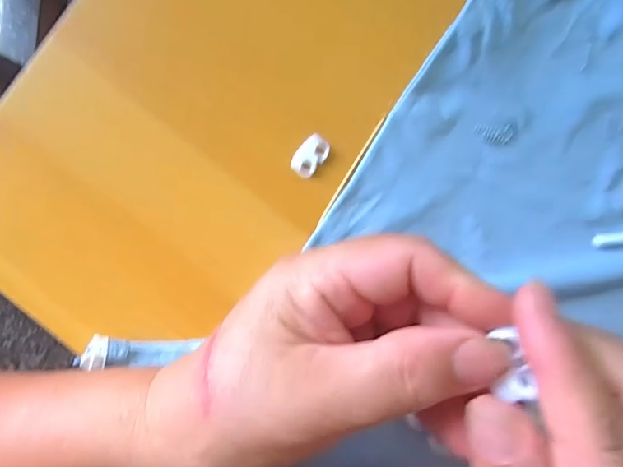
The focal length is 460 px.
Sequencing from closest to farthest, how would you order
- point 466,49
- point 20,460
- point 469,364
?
point 469,364
point 20,460
point 466,49

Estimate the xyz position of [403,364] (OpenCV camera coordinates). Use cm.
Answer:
(2.7, 3.8, 13.5)

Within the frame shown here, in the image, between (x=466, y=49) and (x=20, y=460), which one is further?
(x=466, y=49)

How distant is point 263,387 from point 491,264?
0.136m

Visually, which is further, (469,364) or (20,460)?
(20,460)

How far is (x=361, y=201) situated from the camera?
221mm

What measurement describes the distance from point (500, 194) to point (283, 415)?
0.493 ft

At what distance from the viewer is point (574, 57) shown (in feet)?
0.725

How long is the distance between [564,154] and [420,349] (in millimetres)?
143

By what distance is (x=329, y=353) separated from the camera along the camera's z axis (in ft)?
0.462

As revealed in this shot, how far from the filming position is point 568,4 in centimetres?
22.0

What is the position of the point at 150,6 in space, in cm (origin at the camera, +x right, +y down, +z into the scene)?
(-8.2, -11.6, 22.6)

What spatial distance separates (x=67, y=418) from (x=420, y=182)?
7.07 inches

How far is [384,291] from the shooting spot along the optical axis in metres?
0.146

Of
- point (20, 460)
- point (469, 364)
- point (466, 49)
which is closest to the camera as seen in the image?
point (469, 364)

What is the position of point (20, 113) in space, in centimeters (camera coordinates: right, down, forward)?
(-14.7, -6.0, 22.1)

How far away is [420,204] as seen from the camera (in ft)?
0.726

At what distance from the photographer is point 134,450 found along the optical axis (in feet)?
0.521

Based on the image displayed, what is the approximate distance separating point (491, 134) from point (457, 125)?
1.6 cm

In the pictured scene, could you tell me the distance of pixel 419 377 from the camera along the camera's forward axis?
0.134 metres

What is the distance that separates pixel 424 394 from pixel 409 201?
107 mm

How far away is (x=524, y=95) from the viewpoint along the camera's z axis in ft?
0.722
